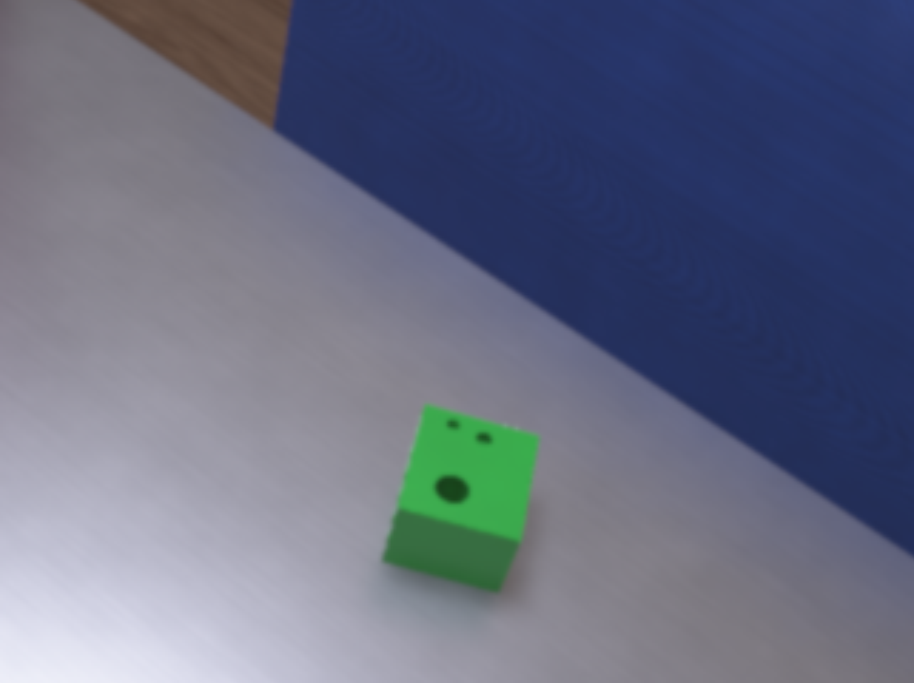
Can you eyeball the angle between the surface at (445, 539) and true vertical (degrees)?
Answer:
0
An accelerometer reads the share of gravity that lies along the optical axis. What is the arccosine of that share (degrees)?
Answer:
46
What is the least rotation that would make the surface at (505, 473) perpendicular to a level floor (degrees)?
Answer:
90
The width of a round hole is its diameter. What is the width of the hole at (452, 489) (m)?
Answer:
0.017
